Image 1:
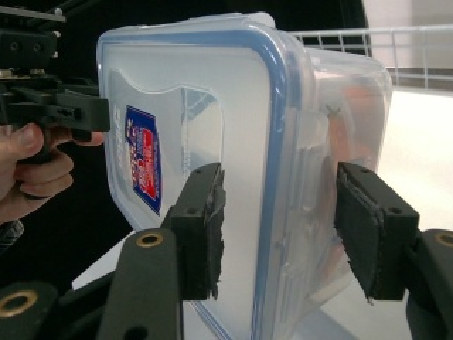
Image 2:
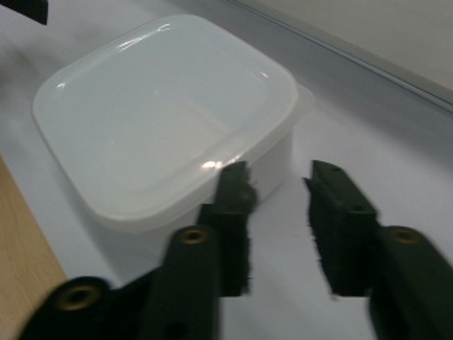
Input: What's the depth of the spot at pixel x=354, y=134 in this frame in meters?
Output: Approximately 0.203 metres.
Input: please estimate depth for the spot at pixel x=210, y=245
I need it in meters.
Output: Approximately 0.069 metres.
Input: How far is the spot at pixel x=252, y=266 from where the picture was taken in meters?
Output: Approximately 0.169 metres.
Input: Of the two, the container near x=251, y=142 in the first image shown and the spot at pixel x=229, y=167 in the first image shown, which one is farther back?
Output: The spot at pixel x=229, y=167 in the first image shown.
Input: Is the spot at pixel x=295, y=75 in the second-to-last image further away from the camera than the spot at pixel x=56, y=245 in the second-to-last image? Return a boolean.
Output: False
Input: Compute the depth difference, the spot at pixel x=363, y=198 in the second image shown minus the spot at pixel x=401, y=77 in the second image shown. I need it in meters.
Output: Approximately -0.134 metres.
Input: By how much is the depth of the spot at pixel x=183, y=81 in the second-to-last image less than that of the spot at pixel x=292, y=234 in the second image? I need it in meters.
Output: 0.025 metres.
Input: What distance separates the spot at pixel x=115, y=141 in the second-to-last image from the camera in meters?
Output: Approximately 0.256 metres.
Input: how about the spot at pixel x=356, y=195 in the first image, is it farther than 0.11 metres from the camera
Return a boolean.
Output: False
